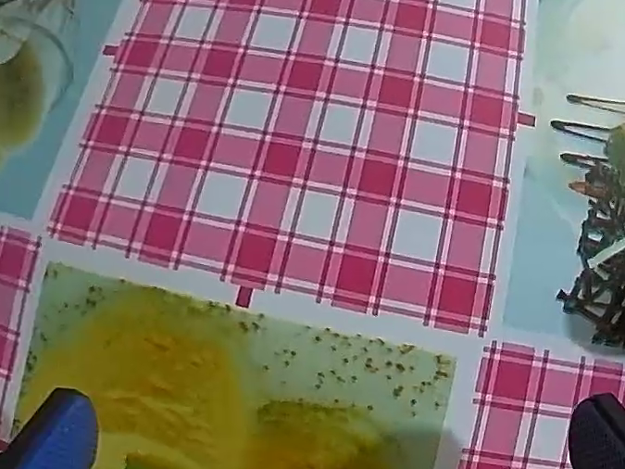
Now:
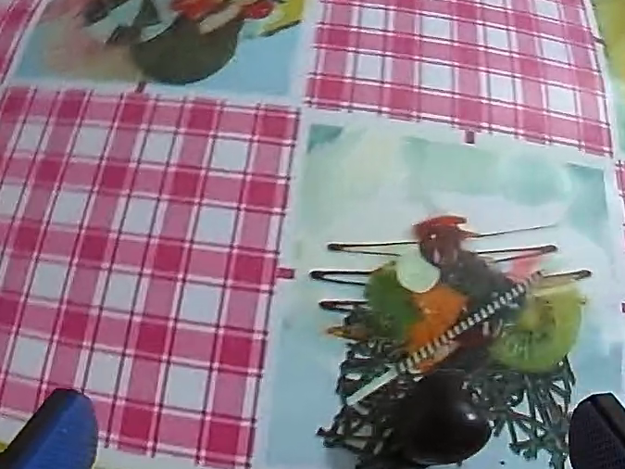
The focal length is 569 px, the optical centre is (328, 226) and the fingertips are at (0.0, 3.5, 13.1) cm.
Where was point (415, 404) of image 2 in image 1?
out of view
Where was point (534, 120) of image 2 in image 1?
out of view
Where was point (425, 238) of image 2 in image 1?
out of view
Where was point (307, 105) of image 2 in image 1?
out of view
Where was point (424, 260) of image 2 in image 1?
out of view
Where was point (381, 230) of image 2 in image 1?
[617, 88]
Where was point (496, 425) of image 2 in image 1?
out of view
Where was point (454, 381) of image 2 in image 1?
out of view
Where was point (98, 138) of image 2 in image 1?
out of view
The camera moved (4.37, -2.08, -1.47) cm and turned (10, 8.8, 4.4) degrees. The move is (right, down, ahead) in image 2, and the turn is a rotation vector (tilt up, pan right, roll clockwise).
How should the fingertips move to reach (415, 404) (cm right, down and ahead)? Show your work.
In image 1: out of view, so can't triangulate
Depth ≈ 14.7 cm
Right of the camera ≈ 2.4 cm
Down from the camera ≈ 4.8 cm
Offset = (right, down, depth) - fingertips = (2.4, 4.8, 14.7) - (0.0, 3.5, 13.1) = (2.4, 1.3, 1.6) cm
Is that point where the fingertips would close? maybe
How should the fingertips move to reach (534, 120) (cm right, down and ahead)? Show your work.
In image 1: out of view, so can't triangulate
Depth ≈ 21.0 cm
Right of the camera ≈ 8.1 cm
Down from the camera ≈ -4.2 cm
Offset = (right, down, depth) - fingertips = (8.1, -4.2, 21.0) - (0.0, 3.5, 13.1) = (8.1, -7.7, 7.9) cm
Is that point where the fingertips would close? no
